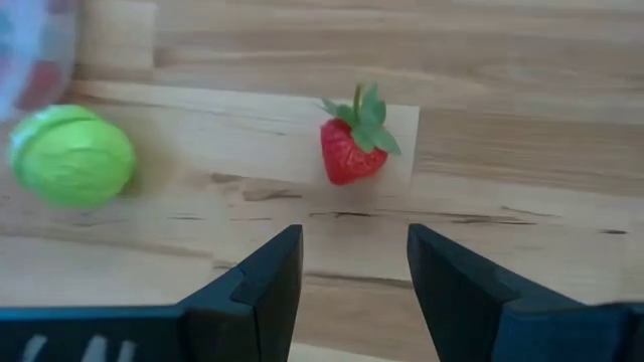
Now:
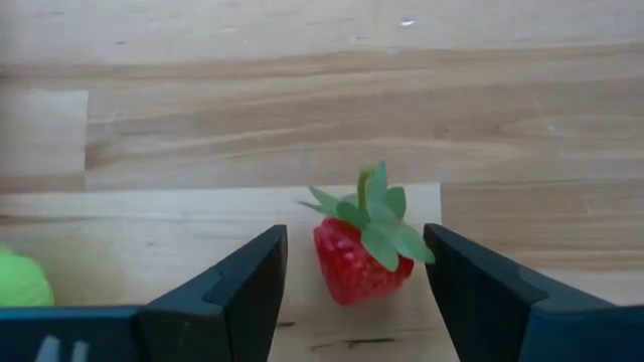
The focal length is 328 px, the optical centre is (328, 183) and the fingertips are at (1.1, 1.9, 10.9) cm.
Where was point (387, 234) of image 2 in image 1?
[370, 134]
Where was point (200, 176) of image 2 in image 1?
[239, 82]
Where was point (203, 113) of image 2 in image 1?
[243, 32]
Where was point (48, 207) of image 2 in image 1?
[126, 94]
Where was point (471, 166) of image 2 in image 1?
[445, 96]
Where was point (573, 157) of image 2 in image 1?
[524, 97]
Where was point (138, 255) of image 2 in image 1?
[189, 137]
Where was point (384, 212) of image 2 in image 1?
[371, 118]
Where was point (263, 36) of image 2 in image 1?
out of view
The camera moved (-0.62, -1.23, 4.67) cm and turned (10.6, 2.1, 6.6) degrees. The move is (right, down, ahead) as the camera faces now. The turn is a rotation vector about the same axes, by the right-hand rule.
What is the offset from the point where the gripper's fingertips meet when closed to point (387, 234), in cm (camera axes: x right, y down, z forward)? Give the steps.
Match in image 1: (370, 134)
Lens distortion: small
Without the rotation = (370, 134) rotated by (-10.6, -2.1, -6.6) degrees = (355, 191)
Shift in y = 191 − 234 = -43 px
Pixels from centre = 191 − 183 = 8 px
Depth = (focal length × move down − pixels from centre × move ahead) / shift = (328 × (-1.23) − 8 × 4.67) / (-43) = (-403.44 − 37.36) / (-43) = -440.8 / (-43) = 10.3 cm
Right of the camera = (x − centre x) × depth / focal length = (387 − 328) × 10.3 / 328 = 1.9 cm
Down from the camera = (y − centre y) × depth / focal length = (234 − 183) × 10.3 / 328 = 1.6 cm
Offset = (right, down, depth) − fingertips = (1.9, 1.6, 10.3) − (1.1, 1.9, 10.9) = (0.8, -0.3, -0.6) cm
Between the fingers? yes
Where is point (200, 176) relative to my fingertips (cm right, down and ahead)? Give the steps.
Match in image 1: (239, 82)
Lens distortion: small
Without the rotation = (239, 82) rotated by (-10.6, -2.1, -6.6) degrees = (222, 156)
Shift in x = 222 − 200 = 22 px
Pixels from centre = 222 − 328 = -106 px
Depth = (focal length × move right − pixels from centre × move ahead) / shift = (328 × (-0.62) − (-106) × 4.67) / 22 = (-203.36 − (-495.02)) / 22 = 291.66 / 22 = 13.3 cm
Right of the camera = (x − centre x) × depth / focal length = (200 − 328) × 13.3 / 328 = -5.2 cm
Down from the camera = (y − centre y) × depth / focal length = (176 − 183) × 13.3 / 328 = -0.3 cm
Offset = (right, down, depth) − fingertips = (-5.2, -0.3, 13.3) − (1.1, 1.9, 10.9) = (-6.3, -2.2, 2.4) cm
Between the fingers? no
